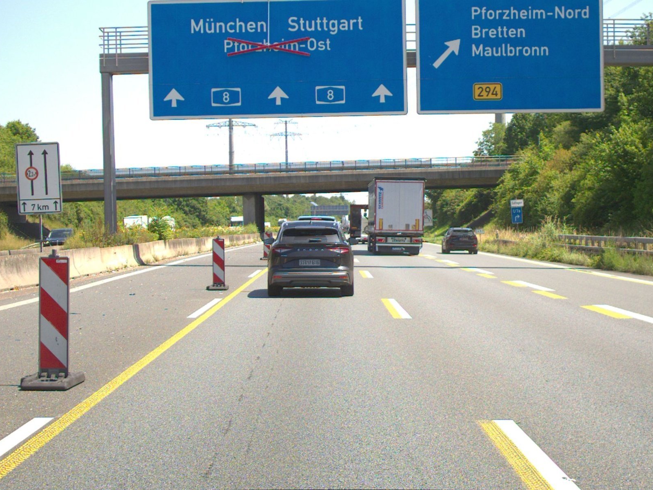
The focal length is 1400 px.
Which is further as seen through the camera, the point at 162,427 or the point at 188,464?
the point at 162,427

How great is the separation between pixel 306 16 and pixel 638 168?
2550 cm

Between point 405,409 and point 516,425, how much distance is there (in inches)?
46.9

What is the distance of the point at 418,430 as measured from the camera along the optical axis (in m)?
10.4

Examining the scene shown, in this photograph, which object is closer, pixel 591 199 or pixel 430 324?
pixel 430 324

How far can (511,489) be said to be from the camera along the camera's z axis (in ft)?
26.7

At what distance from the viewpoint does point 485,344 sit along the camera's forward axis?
1837 centimetres

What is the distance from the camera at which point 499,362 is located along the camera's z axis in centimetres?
1574

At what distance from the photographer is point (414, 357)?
16.3 metres

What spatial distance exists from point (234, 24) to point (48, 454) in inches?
1661

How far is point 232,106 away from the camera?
50.4 metres

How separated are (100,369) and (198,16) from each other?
36.9 metres

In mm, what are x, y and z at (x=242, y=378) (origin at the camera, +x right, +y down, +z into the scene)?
(-839, 1318, 13952)

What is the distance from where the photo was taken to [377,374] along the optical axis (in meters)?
14.4

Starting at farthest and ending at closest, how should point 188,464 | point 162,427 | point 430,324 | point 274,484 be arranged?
1. point 430,324
2. point 162,427
3. point 188,464
4. point 274,484

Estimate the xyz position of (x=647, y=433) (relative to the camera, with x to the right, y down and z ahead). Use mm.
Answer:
(2420, 1409, 10526)

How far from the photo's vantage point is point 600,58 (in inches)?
1982

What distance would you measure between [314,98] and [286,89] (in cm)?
105

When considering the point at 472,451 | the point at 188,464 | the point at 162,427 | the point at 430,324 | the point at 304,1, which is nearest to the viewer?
the point at 188,464

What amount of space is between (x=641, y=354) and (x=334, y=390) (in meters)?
5.49

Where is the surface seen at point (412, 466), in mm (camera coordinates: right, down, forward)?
(538, 1389, 8811)

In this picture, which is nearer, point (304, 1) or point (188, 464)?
point (188, 464)

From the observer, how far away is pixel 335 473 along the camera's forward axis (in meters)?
8.64
